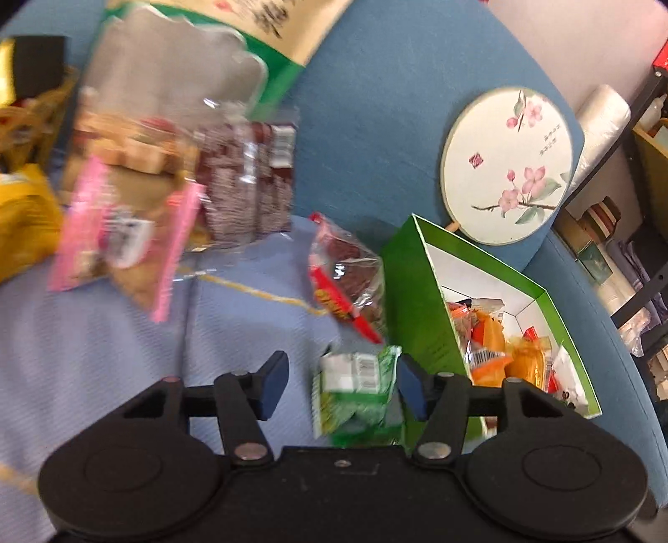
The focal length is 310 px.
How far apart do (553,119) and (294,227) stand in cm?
32.5

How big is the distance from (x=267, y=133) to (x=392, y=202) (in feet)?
0.554

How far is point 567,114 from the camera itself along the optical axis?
0.324 meters

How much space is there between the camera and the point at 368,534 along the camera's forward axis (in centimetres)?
3.9

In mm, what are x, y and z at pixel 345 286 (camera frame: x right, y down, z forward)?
(1, 1, 217)

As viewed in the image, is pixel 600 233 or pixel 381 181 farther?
pixel 600 233

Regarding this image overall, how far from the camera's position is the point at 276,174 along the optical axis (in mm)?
204

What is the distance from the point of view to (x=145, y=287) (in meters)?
0.146

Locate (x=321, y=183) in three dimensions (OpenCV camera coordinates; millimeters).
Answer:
(-21, -97, 283)

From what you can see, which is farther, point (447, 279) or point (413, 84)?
point (447, 279)

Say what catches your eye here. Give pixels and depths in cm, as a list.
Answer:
- red-striped packet (347, 279): 22.0 cm
- pink-edged bag (120, 234): 12.5 cm
- green box (421, 293): 23.8 cm

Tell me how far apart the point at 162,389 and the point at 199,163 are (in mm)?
129

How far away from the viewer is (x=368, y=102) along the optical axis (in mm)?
245

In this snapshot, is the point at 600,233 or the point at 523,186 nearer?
the point at 523,186

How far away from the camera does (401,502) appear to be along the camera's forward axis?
1.84 inches

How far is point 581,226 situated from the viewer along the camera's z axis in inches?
20.11

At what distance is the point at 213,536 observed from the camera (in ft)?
0.118

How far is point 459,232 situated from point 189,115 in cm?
31.3
